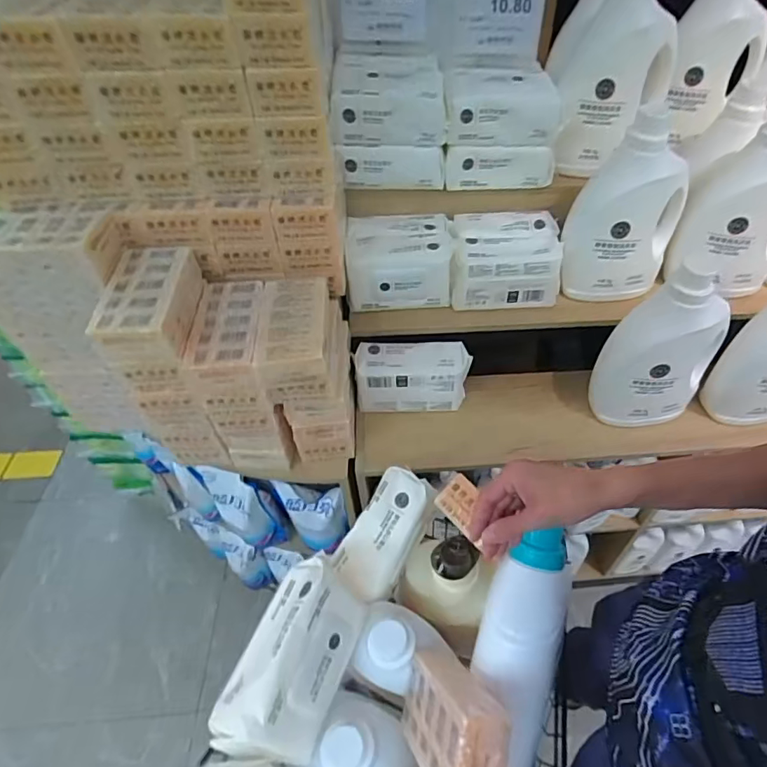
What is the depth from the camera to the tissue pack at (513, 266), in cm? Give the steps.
Opposite edges: (451, 259), (561, 259)
Physical size across the view: about 19.9 cm
Apparent size = 561 - 451 = 110 px
Focal length: about 500 px
Depth = focal length * physical size / apparent size = 500 * 19.9 / 110 = 90.5 cm
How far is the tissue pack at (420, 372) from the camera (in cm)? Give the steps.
Opposite edges: (354, 375), (468, 374)
Physical size across the view: about 20.1 cm
Apparent size = sqrt((468 - 354)^2 + (375 - 374)^2) = 114 px
Depth = focal length * physical size / apparent size = 500 * 20.1 / 114 = 88.2 cm
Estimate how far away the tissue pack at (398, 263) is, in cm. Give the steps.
Opposite edges: (345, 263), (450, 263)
Physical size across the view: about 18.7 cm
Apparent size = 450 - 345 = 105 px
Depth = focal length * physical size / apparent size = 500 * 18.7 / 105 = 89.0 cm
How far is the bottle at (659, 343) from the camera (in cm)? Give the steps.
Opposite edges: (707, 260), (618, 426)
Physical size across the view: about 30.6 cm
Apparent size = sqrt((707 - 618)^2 + (426 - 260)^2) = 188 px
Depth = focal length * physical size / apparent size = 500 * 30.6 / 188 = 81.4 cm
